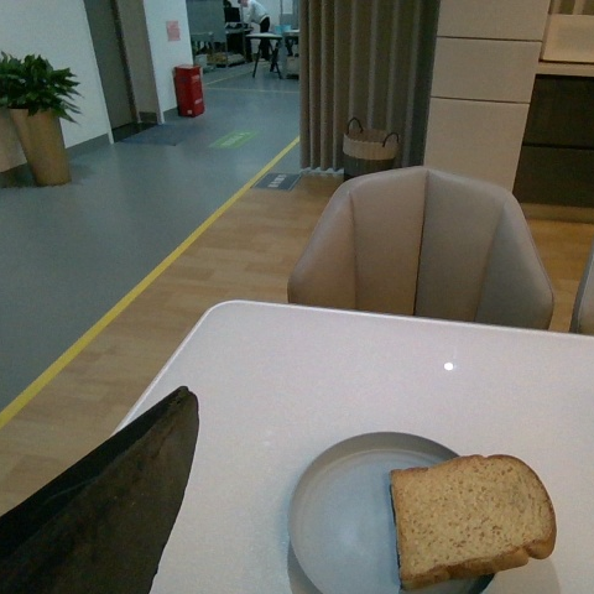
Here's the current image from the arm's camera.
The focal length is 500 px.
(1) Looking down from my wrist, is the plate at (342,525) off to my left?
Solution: Yes.
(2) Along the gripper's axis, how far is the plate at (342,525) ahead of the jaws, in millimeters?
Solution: 215 mm.
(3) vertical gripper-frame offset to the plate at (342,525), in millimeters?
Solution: 337 mm down.
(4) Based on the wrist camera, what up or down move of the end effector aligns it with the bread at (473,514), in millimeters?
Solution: 299 mm down.
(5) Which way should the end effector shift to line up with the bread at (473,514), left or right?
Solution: Right.
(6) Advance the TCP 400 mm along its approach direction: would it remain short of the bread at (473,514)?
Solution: No.
